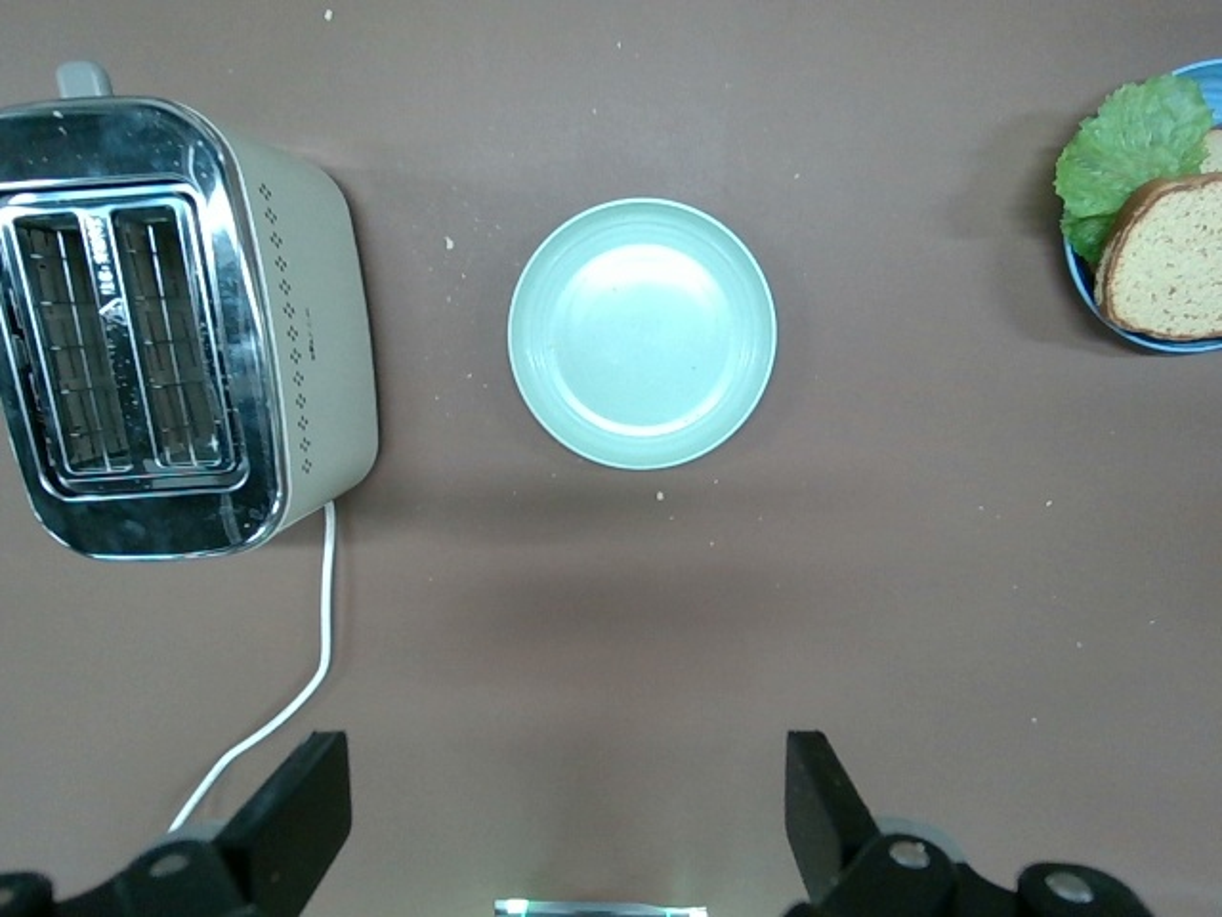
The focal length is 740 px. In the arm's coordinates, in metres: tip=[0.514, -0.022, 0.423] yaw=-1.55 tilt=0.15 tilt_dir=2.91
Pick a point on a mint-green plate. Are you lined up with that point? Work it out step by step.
Mint-green plate: pixel (642, 319)
Spot straight below the gripper: (623, 420)
Gap right in the image ≈ 0.016 m
Gap up in the image ≈ 0.077 m
Image right, in the arm's axes = (cos(yaw), sin(yaw)) = (cos(-1.55), sin(-1.55)) = (0.021, -1.000)
Image up, in the arm's axes = (-sin(yaw), cos(yaw)) = (1.000, 0.021)
Move = gap right * image right + gap up * image up = 0.016 * (0.021, -1.000) + 0.077 * (1.000, 0.021) = (0.077, -0.014) m
Goal = tip + move = (0.514, -0.022) + (0.077, -0.014) = (0.591, -0.036) m
Length of the move = sqrt(0.077^2 + (-0.014)^2) = 0.078 m
Lined up (within 0.02 m)? 0.078 >= 0.02, so no
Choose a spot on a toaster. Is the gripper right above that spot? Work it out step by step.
Toaster: pixel (188, 358)
Spot straight below the gripper: (623, 420)
Gap right in the image ≈ -0.247 m
Gap up in the image ≈ 0.067 m
Image right, in the arm's axes = (cos(yaw), sin(yaw)) = (cos(-1.55), sin(-1.55)) = (0.021, -1.000)
Image up, in the arm's axes = (-sin(yaw), cos(yaw)) = (1.000, 0.021)
Move = gap right * image right + gap up * image up = -0.247 * (0.021, -1.000) + 0.067 * (1.000, 0.021) = (0.062, 0.248) m
Goal = tip + move = (0.514, -0.022) + (0.062, 0.248) = (0.576, 0.226) m
Length of the move = sqrt(0.062^2 + 0.248^2) = 0.256 m
Lined up (within 0.02 m)? 0.256 >= 0.02, so no
